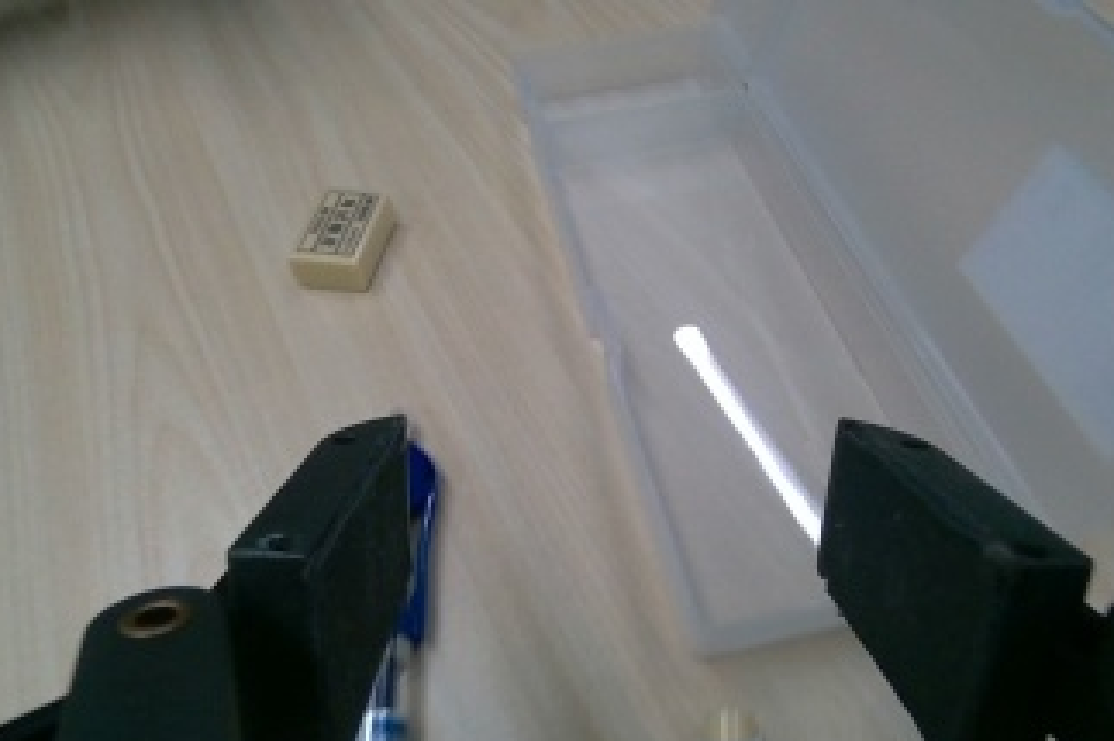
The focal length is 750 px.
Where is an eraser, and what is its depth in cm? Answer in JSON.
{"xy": [350, 229], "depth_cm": 22.7}
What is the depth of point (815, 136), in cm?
21.8
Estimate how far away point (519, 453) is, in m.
0.19
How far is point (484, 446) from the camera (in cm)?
19.6
